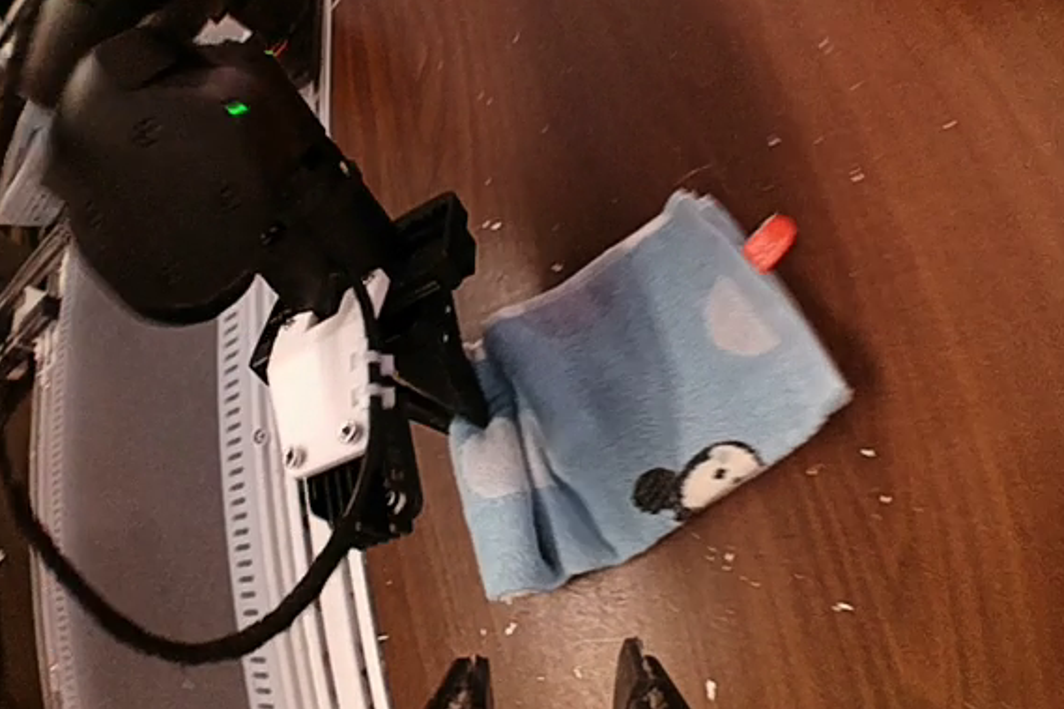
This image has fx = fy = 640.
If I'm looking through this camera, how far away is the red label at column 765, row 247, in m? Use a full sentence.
The z-distance from the camera to the red label at column 765, row 247 is 0.273 m.

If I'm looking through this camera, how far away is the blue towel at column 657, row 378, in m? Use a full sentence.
The z-distance from the camera to the blue towel at column 657, row 378 is 0.281 m.

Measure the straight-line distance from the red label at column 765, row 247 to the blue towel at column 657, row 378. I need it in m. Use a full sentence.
The Euclidean distance from the red label at column 765, row 247 to the blue towel at column 657, row 378 measures 0.077 m.

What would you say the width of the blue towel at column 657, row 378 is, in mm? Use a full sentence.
The true width of the blue towel at column 657, row 378 is 175 mm.

